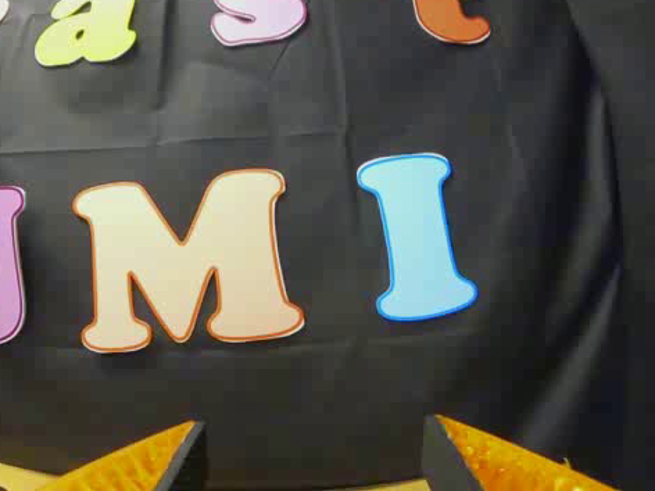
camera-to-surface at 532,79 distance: 80 cm
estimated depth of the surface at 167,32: 73 cm
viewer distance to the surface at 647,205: 72 cm
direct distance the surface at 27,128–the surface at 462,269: 84 cm
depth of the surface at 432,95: 78 cm
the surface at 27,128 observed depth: 66 cm
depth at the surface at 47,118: 67 cm
